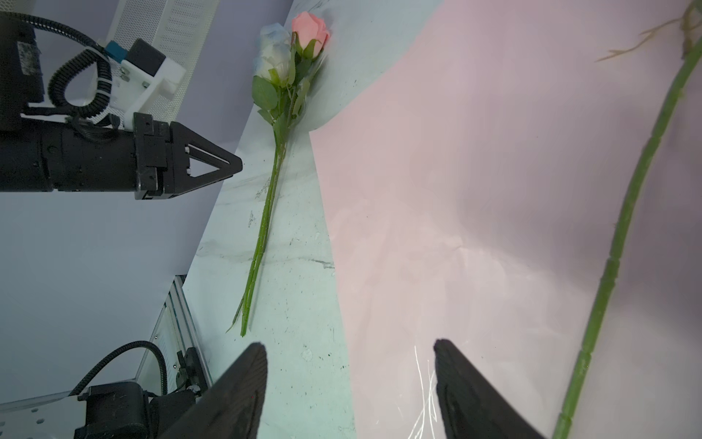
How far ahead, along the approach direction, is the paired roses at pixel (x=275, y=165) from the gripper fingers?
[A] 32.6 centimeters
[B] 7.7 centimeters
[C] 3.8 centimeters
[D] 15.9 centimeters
A
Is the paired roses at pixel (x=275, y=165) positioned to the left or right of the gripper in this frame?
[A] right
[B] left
B
